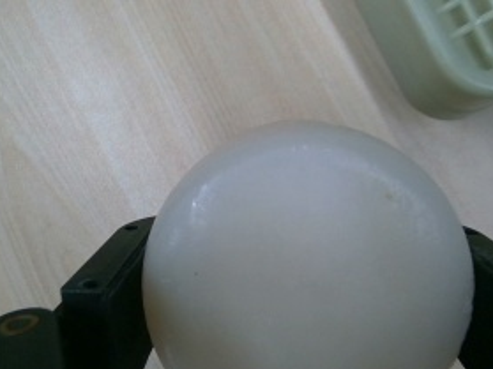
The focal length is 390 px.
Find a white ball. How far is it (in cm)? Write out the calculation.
Position in the image: (310, 285)
Edge pixels: (144, 272), (470, 272)
Size in pixels = 470 - 144 = 326 px
Physical size ≈ 6.3 cm
Distance = focal length × physical size / size in pixels = 390 × 6.3 / 326 = 7.5 cm
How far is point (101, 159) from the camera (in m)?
0.16
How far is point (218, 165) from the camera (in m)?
0.07
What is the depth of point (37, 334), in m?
0.06
